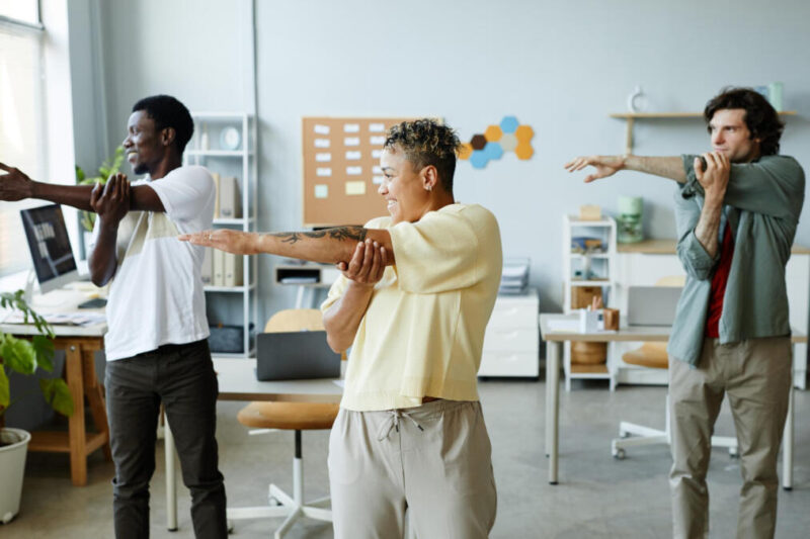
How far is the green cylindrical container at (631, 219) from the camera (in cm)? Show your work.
Edges: (629, 196), (630, 243)
Real size ≈ 32.9 cm
Apparent size = sqrt((630 - 629)^2 + (243 - 196)^2) = 47 px
Focal length ≈ 850 px
Depth = focal length * real size / apparent size = 850 * 32.9 / 47 = 595.0 cm
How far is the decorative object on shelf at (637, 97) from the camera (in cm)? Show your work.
Edges: (639, 85), (631, 112)
Real size ≈ 20.2 cm
Apparent size = sqrt((639 - 631)^2 + (112 - 85)^2) = 28 px
Depth = focal length * real size / apparent size = 850 * 20.2 / 28 = 613.2 cm
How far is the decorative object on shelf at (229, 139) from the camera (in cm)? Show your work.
Edges: (230, 125), (230, 150)
Real size ≈ 18.2 cm
Apparent size = 150 - 125 = 25 px
Depth = focal length * real size / apparent size = 850 * 18.2 / 25 = 618.8 cm
